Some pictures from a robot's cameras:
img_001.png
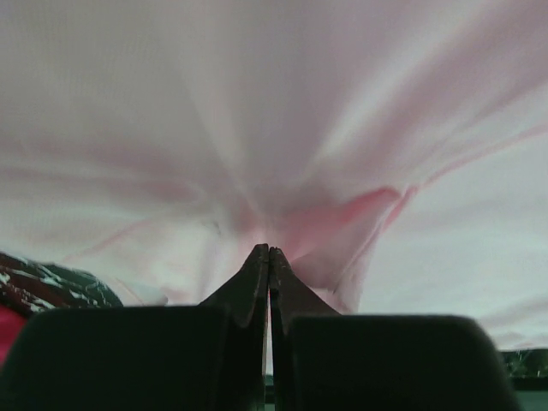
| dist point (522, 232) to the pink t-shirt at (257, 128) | 13.4 centimeters |
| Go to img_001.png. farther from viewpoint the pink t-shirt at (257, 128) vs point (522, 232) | point (522, 232) |
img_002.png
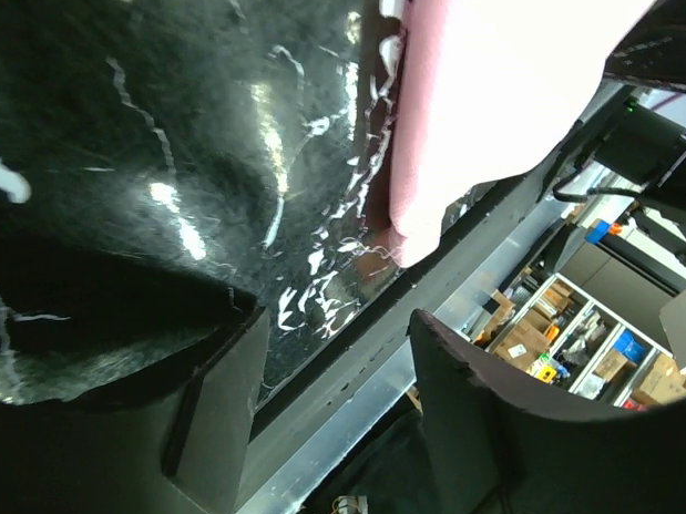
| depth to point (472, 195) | 26.4 centimeters |
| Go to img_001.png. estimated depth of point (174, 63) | 10.3 centimeters |
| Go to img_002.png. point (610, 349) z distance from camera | 361.8 centimeters |
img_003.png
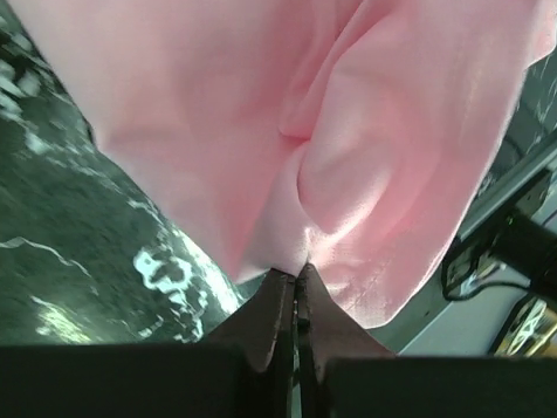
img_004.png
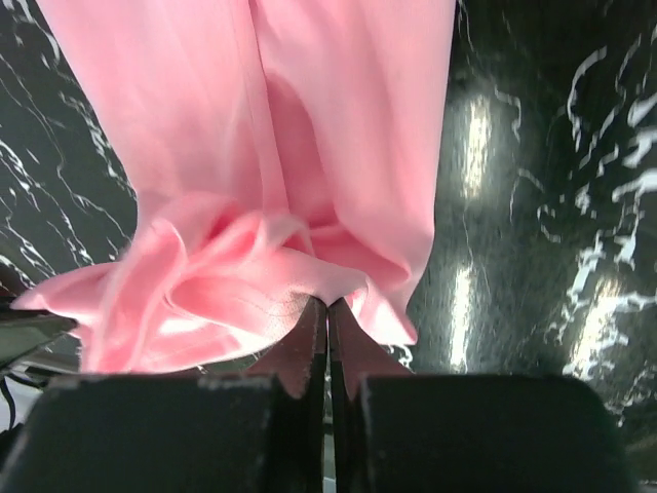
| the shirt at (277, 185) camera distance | 21.2 centimeters |
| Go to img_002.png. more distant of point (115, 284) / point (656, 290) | point (656, 290) |
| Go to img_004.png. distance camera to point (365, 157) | 18.9 centimeters |
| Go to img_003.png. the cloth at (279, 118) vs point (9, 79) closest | point (9, 79) |
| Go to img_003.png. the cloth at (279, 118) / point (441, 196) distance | 9.7 centimeters |
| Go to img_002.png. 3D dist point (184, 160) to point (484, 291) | 65.8 centimeters |
